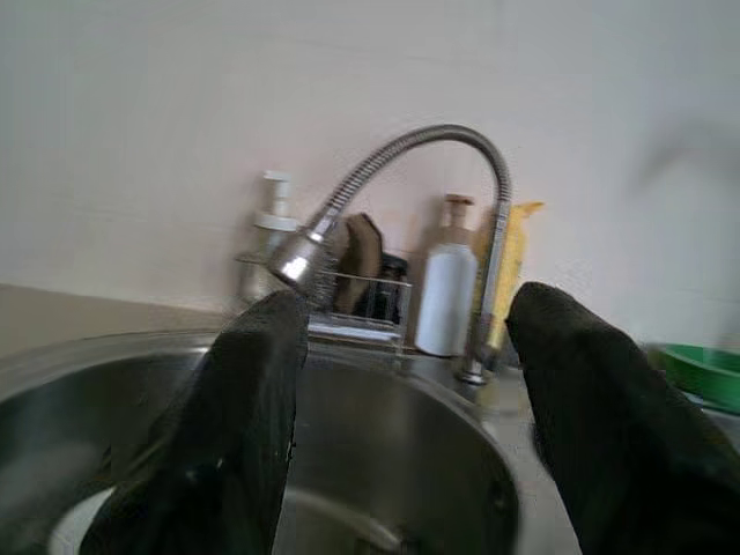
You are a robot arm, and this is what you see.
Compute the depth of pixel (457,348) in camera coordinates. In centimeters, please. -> 55.6 centimeters.
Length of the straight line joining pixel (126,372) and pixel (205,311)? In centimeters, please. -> 18.0 centimeters.
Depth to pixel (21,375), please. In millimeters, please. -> 373 millimeters.
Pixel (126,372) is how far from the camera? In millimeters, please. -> 441 millimeters.
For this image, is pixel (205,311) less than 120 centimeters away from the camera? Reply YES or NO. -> YES.
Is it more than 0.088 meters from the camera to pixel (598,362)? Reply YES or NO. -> NO.
